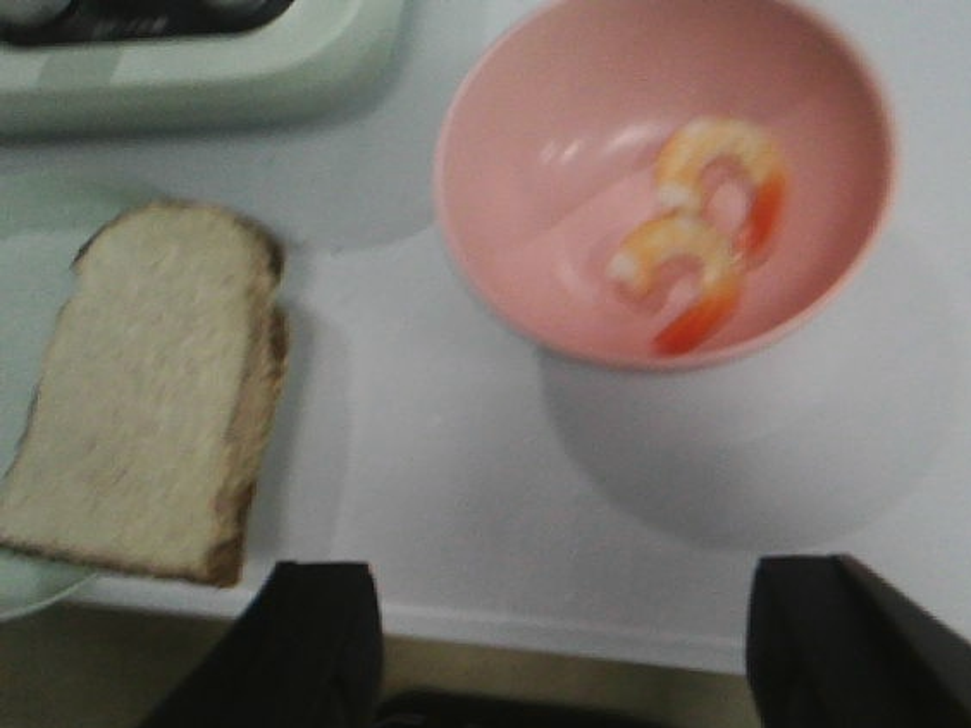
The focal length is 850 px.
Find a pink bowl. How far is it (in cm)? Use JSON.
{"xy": [560, 121], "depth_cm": 29.2}
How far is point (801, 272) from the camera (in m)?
0.266
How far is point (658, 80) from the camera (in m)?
0.291
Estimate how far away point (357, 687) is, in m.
0.106
